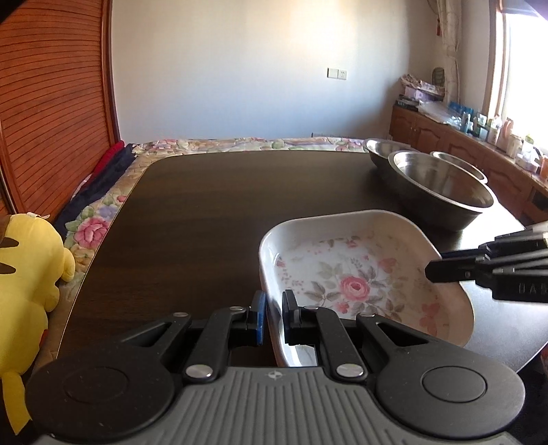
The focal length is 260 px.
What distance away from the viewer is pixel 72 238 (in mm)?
524

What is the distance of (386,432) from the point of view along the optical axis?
37mm

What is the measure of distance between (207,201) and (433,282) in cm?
26.3

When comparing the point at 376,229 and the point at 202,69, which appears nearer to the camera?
the point at 376,229

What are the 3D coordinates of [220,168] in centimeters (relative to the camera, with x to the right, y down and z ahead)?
(-9.1, -11.1, 39.2)

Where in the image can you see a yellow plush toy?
(24, 270)

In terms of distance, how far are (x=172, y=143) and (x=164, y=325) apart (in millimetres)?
1379

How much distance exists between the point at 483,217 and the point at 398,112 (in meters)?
1.996

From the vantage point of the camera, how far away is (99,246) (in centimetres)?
23.4

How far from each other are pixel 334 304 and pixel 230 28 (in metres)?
2.107

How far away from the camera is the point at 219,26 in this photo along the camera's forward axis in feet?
4.607

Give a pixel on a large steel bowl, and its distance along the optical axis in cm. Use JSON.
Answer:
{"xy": [441, 186], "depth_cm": 34.0}

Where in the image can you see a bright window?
[527,68]

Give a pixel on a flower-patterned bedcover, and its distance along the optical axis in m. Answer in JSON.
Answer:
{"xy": [99, 223], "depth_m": 0.600}

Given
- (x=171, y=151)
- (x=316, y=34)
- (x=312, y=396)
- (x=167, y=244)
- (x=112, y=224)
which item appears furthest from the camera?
(x=316, y=34)

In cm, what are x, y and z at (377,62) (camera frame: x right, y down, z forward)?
(85.6, -149.5, 168.0)

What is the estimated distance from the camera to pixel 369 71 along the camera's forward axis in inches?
68.13

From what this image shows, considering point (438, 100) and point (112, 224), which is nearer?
point (112, 224)

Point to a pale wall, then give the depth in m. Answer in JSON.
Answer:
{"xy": [247, 68], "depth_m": 1.662}

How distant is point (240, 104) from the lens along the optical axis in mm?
1837

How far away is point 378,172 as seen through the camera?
419mm

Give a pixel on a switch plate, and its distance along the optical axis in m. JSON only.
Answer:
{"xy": [335, 73], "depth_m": 1.742}

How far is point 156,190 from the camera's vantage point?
333 mm
